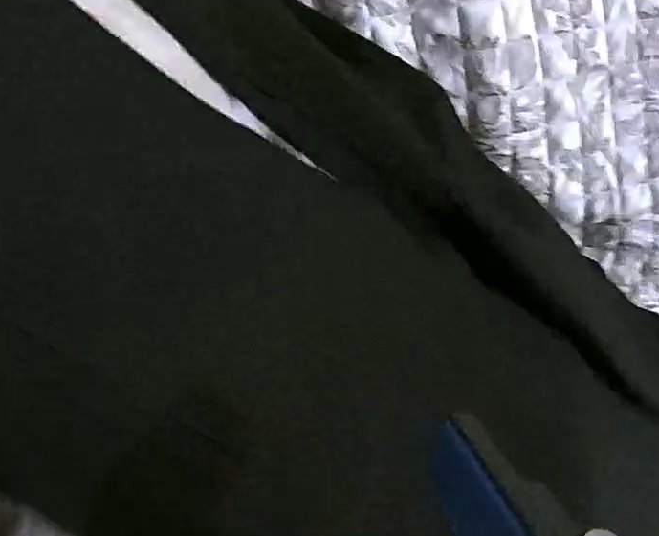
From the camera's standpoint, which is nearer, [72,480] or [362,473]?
[72,480]

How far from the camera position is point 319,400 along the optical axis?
0.519ft

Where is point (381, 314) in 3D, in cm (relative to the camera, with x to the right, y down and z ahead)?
(1.8, 1.6, 20.1)

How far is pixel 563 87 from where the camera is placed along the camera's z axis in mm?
410

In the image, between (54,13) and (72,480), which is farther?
(54,13)

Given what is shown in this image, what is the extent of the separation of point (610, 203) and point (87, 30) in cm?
42.9

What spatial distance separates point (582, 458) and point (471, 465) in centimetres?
18.1

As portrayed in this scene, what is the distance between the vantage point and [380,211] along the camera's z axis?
0.25 m

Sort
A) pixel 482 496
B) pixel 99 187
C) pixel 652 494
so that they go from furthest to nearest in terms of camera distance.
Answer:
pixel 652 494
pixel 99 187
pixel 482 496

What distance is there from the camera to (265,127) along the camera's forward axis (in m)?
0.25

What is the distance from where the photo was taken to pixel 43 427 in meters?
0.10

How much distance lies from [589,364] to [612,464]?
0.201 feet

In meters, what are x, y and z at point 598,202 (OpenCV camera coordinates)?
(0.229, -0.052, 0.459)

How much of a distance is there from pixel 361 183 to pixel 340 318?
0.09 m

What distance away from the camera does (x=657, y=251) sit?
0.48 metres

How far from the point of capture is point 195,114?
0.651 ft

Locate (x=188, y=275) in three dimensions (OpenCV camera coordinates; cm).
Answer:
(-3.7, 0.2, 15.1)

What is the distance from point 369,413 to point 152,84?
130mm

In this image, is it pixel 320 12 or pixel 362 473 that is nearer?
pixel 362 473

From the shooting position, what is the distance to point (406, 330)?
0.21 metres

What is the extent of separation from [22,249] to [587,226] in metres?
0.46

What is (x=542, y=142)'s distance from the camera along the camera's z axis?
1.402 ft

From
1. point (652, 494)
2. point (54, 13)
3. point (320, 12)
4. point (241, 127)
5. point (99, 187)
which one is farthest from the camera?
point (320, 12)
